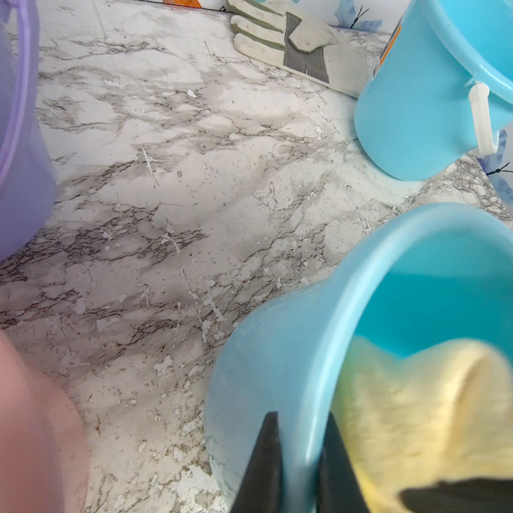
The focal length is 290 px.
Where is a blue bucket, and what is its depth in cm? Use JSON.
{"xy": [466, 50], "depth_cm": 27.0}
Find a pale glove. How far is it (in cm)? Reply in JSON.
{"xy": [281, 36], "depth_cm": 46.5}
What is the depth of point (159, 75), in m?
0.360
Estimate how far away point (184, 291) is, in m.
0.282
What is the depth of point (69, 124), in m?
0.296
